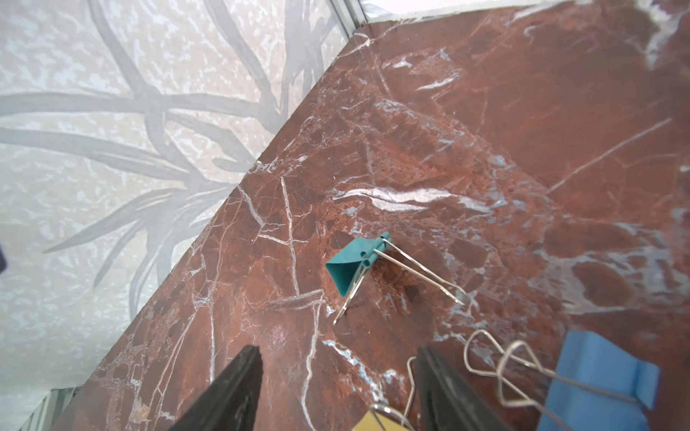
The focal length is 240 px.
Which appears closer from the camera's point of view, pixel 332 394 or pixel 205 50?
pixel 332 394

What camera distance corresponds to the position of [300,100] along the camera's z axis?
0.401 m

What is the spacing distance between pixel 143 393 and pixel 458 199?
1.143 ft

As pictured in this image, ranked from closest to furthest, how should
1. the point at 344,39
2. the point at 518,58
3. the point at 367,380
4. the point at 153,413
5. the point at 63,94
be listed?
the point at 367,380 < the point at 518,58 < the point at 153,413 < the point at 63,94 < the point at 344,39

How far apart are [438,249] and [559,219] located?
6.1 centimetres

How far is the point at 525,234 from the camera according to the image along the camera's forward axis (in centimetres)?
13.2

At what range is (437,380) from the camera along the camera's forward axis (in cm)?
7.6

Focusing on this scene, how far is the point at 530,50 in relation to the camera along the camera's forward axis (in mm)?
180

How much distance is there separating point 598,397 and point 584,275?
0.049 m

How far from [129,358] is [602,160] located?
1.545 ft

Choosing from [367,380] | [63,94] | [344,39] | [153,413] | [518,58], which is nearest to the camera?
[367,380]

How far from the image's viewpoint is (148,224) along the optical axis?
0.360 metres

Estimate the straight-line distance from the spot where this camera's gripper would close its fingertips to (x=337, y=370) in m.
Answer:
0.073

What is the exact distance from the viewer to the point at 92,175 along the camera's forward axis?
30.4cm

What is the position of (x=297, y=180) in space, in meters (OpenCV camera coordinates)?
(-0.043, -0.038, 0.268)

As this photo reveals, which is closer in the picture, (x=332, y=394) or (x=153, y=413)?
(x=332, y=394)

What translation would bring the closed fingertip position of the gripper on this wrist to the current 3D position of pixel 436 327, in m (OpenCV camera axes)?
(0.055, 0.007, 0.040)

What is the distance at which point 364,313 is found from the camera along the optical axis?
162 mm

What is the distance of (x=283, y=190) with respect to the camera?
27.5 centimetres

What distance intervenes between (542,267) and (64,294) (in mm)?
538

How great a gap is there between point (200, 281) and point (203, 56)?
267 mm

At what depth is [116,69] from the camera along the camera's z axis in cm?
27.7

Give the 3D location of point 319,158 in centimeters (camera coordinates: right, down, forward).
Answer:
(-1.9, -5.9, 26.3)

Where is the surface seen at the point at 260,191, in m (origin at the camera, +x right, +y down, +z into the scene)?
(-0.094, -0.029, 0.300)

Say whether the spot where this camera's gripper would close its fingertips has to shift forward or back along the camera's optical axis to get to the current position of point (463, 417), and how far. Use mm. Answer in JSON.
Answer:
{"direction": "back", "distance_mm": 34}

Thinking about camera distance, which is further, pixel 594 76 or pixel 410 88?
pixel 410 88

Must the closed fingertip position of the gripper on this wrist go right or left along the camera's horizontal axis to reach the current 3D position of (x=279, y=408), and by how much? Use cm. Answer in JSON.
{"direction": "left", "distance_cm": 4.0}
